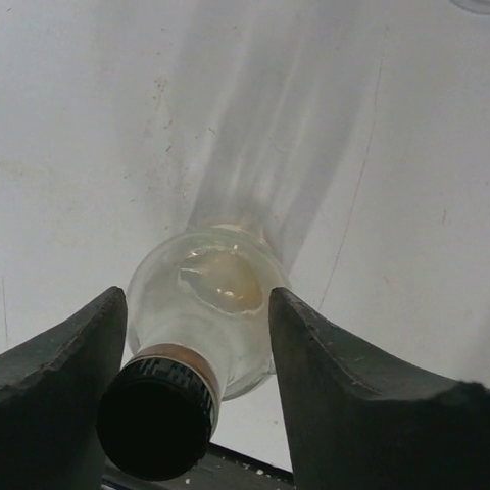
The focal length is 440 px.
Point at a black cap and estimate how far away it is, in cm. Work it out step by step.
Position in the image: (159, 407)
Endpoints: (101, 400), (209, 437)
Span in pixels = √((209 − 101)² + (437 − 400)²) = 114 px
Real span ≈ 2.7 cm
Depth = focal length × real span ÷ span in pixels = 440 × 2.7 ÷ 114 = 10.4 cm
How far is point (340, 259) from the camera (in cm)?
34.1
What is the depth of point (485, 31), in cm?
31.7
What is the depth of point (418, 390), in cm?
6.6
